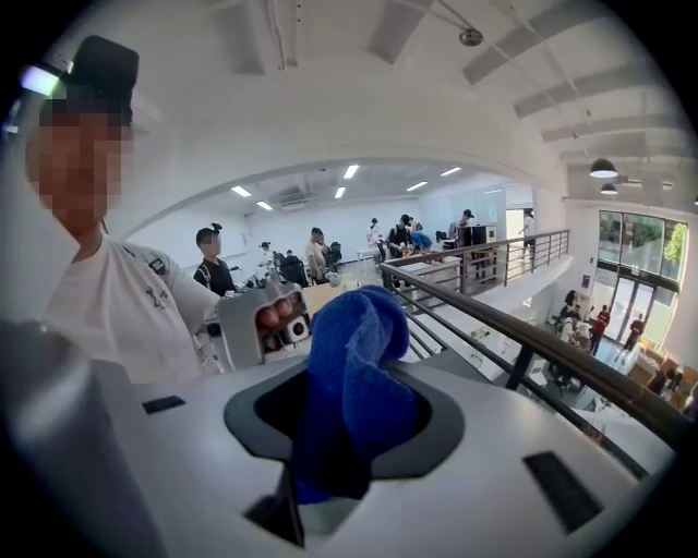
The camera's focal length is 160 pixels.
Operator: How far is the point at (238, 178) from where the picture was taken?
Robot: That's 1.28 meters.
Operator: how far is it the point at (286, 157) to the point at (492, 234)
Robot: 3.65 meters
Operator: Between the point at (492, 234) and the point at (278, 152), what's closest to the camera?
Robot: The point at (278, 152) is nearer.
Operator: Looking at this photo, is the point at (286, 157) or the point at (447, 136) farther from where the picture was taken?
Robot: Looks like the point at (447, 136).
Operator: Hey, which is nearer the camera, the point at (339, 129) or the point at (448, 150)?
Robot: Looks like the point at (339, 129).
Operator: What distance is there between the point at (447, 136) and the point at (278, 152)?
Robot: Around 2.07 meters.
